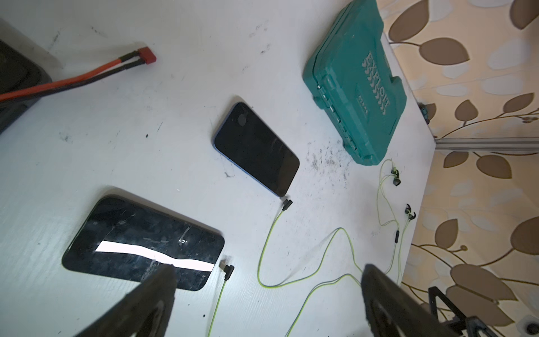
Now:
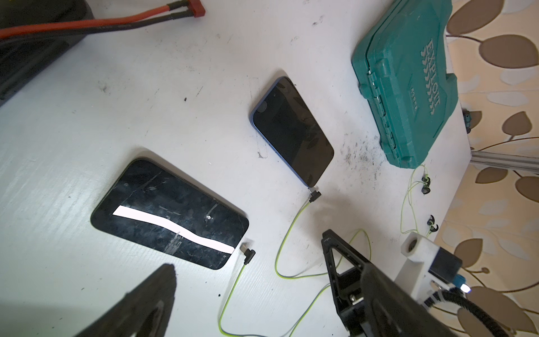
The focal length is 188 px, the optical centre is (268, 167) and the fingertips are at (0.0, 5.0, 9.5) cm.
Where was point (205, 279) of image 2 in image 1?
[187, 302]
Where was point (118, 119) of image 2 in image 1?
[82, 164]
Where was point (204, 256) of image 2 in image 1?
[182, 280]
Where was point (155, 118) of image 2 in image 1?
[119, 157]
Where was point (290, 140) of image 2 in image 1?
[254, 157]
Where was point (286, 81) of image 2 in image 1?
[242, 105]
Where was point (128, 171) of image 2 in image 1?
[96, 210]
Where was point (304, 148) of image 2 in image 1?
[269, 162]
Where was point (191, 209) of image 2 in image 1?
[164, 236]
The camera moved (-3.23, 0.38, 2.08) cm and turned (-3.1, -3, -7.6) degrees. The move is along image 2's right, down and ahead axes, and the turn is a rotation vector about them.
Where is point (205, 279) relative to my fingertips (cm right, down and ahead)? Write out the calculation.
Match in image 1: (187, 302)
Lens distortion: small
Corrected for the turn = (187, 302) rotated by (3.1, 3, 7.6) degrees = (186, 274)
Disparity in x = 186 - 205 = -19 px
Pixels from centre = 186 - 268 = -82 px
Depth = (focal length * move right - pixels from centre * move ahead) / disparity = (188 * (-3.23) - (-82) * 2.08) / (-19) = (-607.24 - (-170.56)) / (-19) = -436.68 / (-19) = 23.0 cm
Right of the camera ≈ -7.7 cm
Down from the camera ≈ 12.9 cm
Offset = (right, down, depth) - fingertips = (-7.7, 12.9, 23.0) - (0.0, 5.0, 9.5) = (-7.7, 7.9, 13.5) cm
If I closed now, would that point be between the fingertips? no
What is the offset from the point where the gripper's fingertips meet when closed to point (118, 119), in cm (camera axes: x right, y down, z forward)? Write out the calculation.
Match in image 1: (82, 164)
Lens distortion: small
Corrected for the turn = (82, 164) rotated by (3.1, 3, 7.6) degrees = (102, 131)
Disparity in x = 102 - 118 = -16 px
Pixels from centre = 102 - 268 = -166 px
Depth = (focal length * move right - pixels from centre * move ahead) / disparity = (188 * (-3.23) - (-166) * 2.08) / (-16) = (-607.24 - (-345.28)) / (-16) = -261.96 / (-16) = 16.4 cm
Right of the camera ≈ -13.1 cm
Down from the camera ≈ -3.9 cm
Offset = (right, down, depth) - fingertips = (-13.1, -3.9, 16.4) - (0.0, 5.0, 9.5) = (-13.1, -8.9, 6.9) cm
If I closed now, would that point be between the fingertips? no
